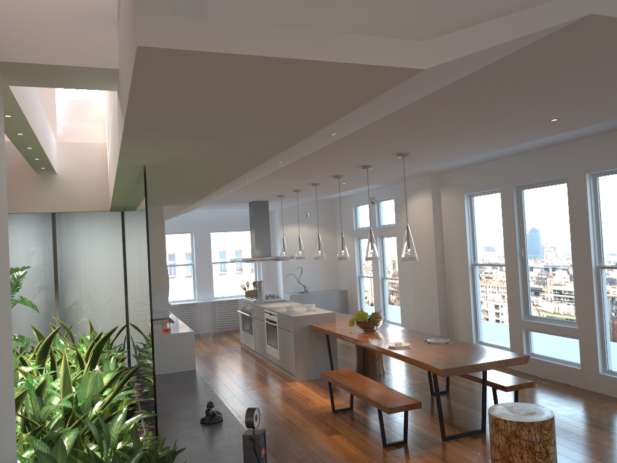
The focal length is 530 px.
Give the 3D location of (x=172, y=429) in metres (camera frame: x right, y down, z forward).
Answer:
(-1.04, 1.52, 4.11)

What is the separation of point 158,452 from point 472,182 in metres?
5.74

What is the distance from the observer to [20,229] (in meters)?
6.16

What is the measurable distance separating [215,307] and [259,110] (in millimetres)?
9553

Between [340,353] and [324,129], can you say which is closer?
[324,129]

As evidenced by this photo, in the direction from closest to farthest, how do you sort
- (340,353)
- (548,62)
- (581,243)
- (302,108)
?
(302,108) → (548,62) → (581,243) → (340,353)

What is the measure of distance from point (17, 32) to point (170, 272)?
9.17 metres

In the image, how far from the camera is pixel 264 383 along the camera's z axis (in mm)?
6837

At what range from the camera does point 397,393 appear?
4.68 metres

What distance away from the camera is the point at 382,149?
4.63 meters

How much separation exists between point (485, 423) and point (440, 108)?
2.92 meters

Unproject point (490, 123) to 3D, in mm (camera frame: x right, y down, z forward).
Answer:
(1293, -770, 3803)

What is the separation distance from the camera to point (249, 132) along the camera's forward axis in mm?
2498

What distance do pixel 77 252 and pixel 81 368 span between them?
2202mm

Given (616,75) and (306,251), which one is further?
(306,251)

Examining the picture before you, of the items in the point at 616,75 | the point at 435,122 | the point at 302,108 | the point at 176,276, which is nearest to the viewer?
the point at 302,108

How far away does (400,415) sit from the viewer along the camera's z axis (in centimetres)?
528

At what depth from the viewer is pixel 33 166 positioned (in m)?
5.60

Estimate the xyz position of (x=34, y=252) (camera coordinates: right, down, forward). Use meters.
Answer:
(-3.17, 0.25, 6.19)

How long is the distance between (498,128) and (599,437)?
272cm

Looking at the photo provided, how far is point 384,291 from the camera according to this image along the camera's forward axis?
10.1 metres

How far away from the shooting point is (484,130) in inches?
160

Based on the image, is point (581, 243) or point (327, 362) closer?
point (581, 243)
